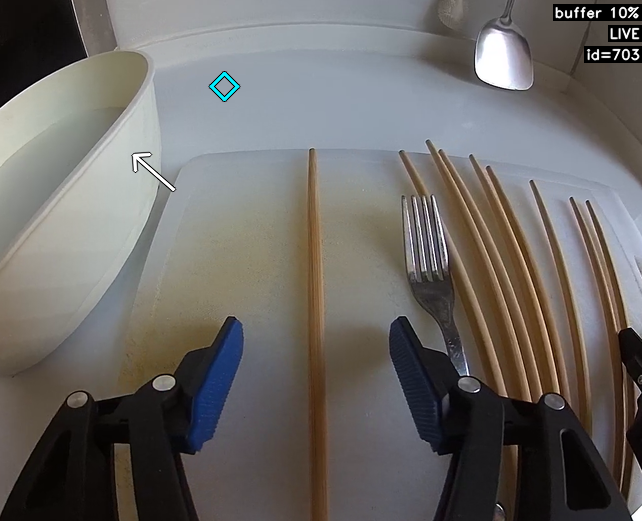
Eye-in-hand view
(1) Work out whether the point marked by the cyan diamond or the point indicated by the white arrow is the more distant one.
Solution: the point marked by the cyan diamond
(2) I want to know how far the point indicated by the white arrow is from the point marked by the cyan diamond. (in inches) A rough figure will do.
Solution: around 8 inches
